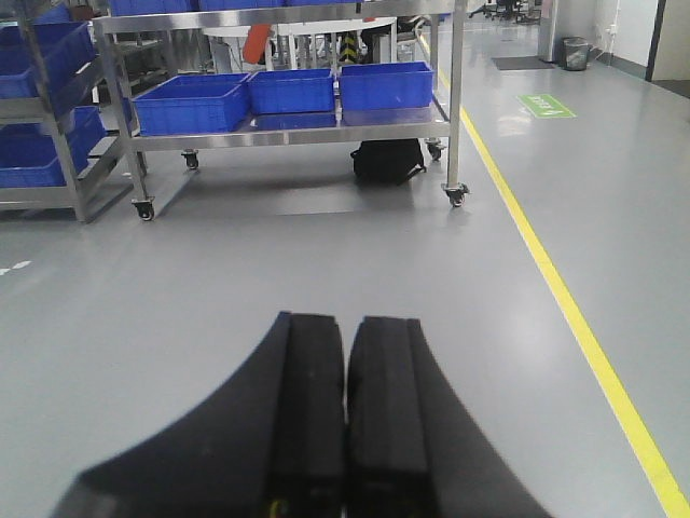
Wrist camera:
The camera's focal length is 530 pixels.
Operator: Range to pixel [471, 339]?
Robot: About 61.2 inches.
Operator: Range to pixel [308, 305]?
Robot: About 69.4 inches.
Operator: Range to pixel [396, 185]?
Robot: About 106.2 inches.
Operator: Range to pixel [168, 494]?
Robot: About 2.5 inches.
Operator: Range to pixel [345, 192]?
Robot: About 104.3 inches.
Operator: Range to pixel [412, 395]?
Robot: About 3.6 inches.
